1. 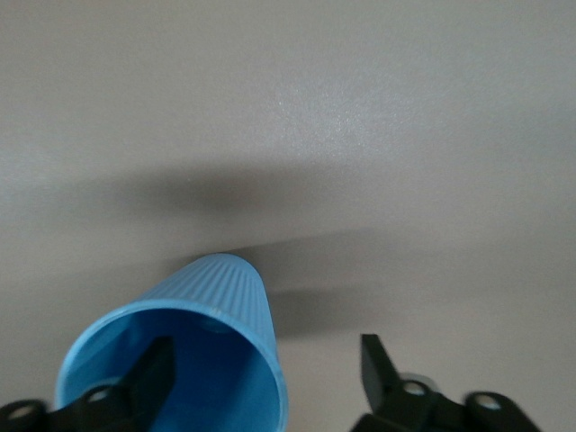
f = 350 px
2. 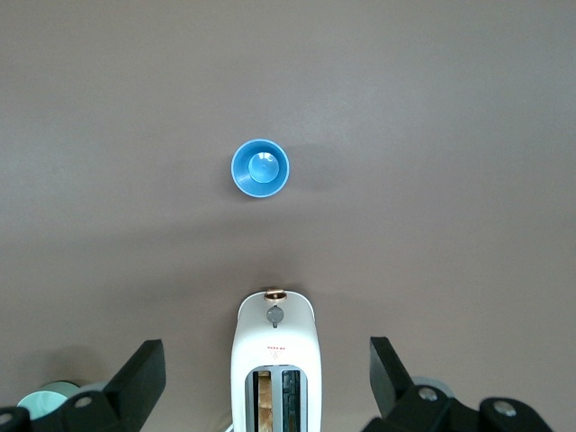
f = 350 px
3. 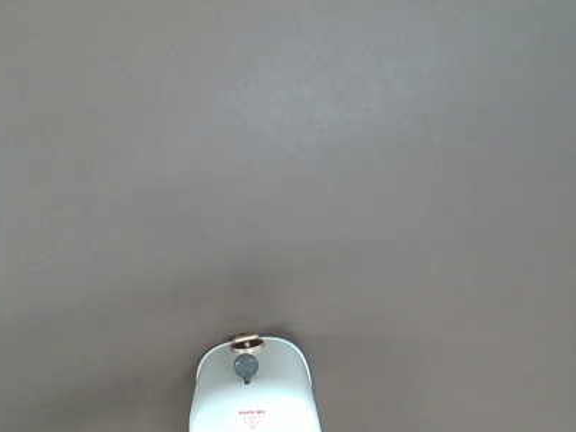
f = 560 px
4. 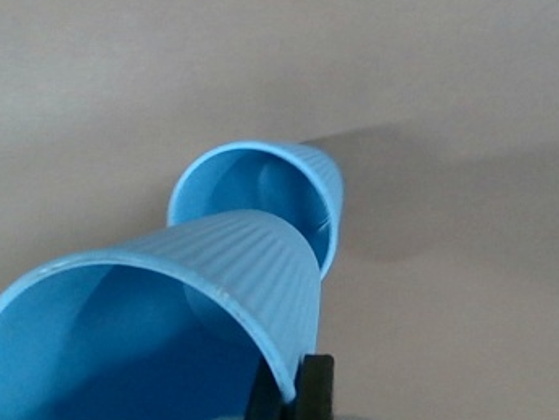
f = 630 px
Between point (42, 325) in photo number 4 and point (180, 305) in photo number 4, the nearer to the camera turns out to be point (42, 325) in photo number 4.
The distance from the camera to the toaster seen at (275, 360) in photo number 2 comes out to 48 cm.
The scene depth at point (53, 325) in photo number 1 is 23 cm.
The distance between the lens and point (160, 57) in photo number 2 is 57 cm.
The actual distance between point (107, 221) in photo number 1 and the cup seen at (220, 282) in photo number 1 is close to 11 cm.
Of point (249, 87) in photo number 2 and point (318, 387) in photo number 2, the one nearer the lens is point (318, 387) in photo number 2.
